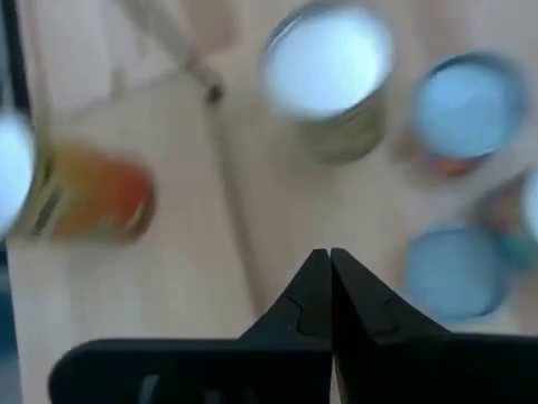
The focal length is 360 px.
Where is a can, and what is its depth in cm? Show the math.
Position in the image: (328, 48)
Edge pixels: (263, 73), (383, 88)
Size in pixels = sqrt((383 - 263)^2 + (88 - 73)^2) = 121 px
Physical size ≈ 6.8 cm
Depth = focal length * physical size / size in pixels = 360 * 6.8 / 121 = 20.2 cm
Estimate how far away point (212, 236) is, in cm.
25.1
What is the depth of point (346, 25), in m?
0.198
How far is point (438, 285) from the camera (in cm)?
24.4
